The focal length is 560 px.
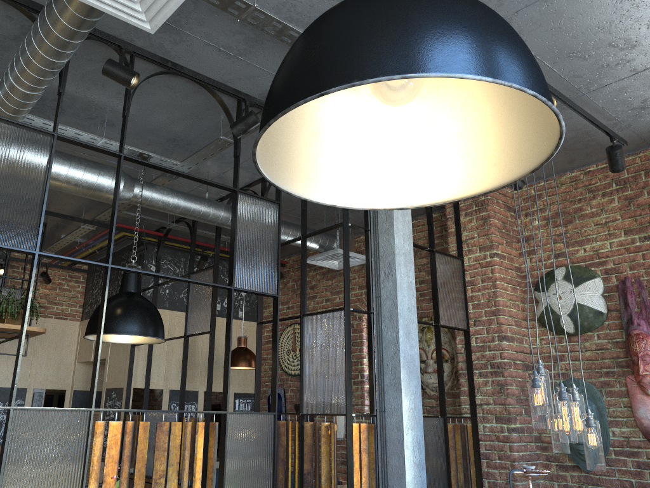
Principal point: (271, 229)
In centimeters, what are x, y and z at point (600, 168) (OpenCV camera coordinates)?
(253, -47, 430)

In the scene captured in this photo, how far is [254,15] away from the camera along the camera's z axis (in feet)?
8.56

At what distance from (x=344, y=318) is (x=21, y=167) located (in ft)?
6.98

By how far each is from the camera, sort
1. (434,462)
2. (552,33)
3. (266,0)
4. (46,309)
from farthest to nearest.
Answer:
(46,309), (434,462), (552,33), (266,0)

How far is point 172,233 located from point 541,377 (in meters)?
4.36

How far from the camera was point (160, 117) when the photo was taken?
150 inches

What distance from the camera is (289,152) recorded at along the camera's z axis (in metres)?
1.17

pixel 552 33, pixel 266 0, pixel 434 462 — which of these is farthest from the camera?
pixel 434 462

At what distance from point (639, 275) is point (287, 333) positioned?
379 centimetres

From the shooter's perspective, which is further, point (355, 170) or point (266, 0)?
point (266, 0)

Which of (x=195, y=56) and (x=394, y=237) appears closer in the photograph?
(x=195, y=56)

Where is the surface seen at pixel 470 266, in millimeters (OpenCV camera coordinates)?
(1637, 304, 4603)

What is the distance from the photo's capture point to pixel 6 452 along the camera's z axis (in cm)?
225

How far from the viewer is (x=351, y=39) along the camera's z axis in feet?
2.69

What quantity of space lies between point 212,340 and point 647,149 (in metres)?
3.68

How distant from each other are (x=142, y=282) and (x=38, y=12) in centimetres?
412

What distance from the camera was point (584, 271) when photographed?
4.14 m

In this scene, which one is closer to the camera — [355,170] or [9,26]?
[355,170]

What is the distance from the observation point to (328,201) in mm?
1224

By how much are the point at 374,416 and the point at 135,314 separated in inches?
65.4

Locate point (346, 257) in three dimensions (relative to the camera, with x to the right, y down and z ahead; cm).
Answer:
(50, 19, 377)

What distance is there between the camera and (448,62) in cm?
77

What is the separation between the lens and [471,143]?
117 cm
